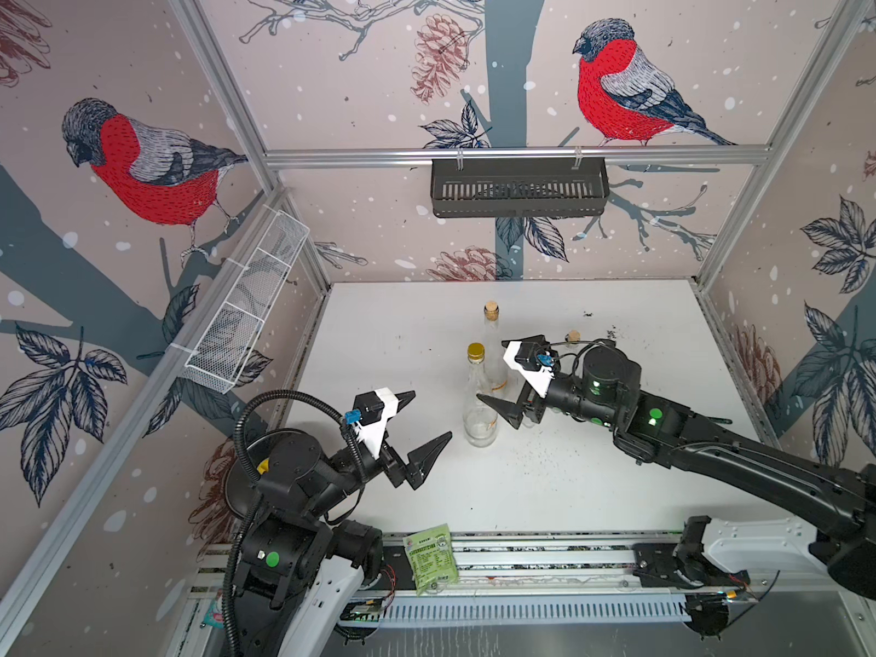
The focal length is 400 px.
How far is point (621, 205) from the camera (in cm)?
108.0
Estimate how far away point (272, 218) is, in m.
0.91
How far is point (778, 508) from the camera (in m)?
0.46
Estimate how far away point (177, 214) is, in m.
0.72
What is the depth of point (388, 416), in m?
0.51
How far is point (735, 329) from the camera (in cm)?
110.5
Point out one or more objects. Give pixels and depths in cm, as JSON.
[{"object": "white wire mesh basket", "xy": [214, 365], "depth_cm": 72.8}, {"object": "green snack packet", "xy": [431, 557], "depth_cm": 74.8}, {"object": "black hanging metal basket", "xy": [460, 188], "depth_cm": 95.2}]
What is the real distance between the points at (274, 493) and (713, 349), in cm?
106.2
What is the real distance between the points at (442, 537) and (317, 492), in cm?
39.4
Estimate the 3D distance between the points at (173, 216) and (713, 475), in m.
0.95
